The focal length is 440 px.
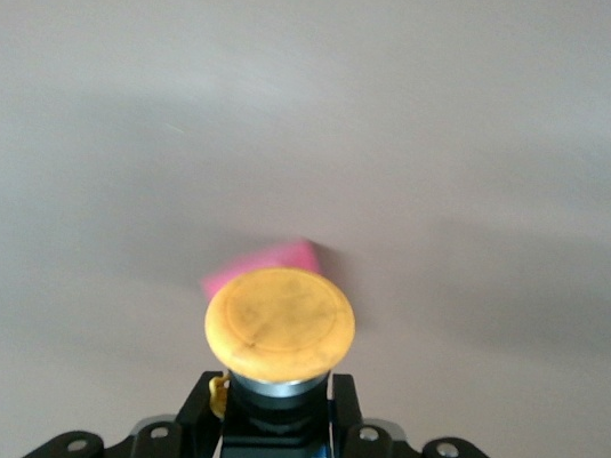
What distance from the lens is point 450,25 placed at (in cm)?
27.5

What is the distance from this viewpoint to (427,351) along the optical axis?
12.81 inches

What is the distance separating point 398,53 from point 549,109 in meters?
0.099

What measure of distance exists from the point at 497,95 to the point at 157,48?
9.44 inches

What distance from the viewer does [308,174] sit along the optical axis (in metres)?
0.320

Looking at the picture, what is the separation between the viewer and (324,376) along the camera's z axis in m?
0.123

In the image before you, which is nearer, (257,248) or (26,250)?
(257,248)

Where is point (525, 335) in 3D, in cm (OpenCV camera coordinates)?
(15.3, 7.4, 30.4)

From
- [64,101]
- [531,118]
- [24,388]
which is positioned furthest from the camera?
[24,388]

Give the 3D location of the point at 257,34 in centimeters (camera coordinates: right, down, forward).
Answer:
(-3.3, -13.3, 30.8)

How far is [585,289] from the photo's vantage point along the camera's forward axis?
28.7 cm

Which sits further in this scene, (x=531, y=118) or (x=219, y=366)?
(x=219, y=366)

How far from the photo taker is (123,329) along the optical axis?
400 mm

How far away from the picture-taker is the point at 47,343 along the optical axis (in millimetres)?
431

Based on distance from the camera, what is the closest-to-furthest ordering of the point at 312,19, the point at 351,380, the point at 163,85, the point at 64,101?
the point at 351,380 → the point at 312,19 → the point at 163,85 → the point at 64,101

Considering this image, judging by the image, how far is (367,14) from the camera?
0.286m

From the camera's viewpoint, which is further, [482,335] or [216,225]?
[216,225]

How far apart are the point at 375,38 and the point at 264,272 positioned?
217 mm

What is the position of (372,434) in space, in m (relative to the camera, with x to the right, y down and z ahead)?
(0.018, 0.054, 0.114)

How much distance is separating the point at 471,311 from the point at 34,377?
43.0 cm

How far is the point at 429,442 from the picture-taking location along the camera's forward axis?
0.110 meters

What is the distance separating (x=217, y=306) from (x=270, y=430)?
0.040m

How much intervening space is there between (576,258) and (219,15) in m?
0.289
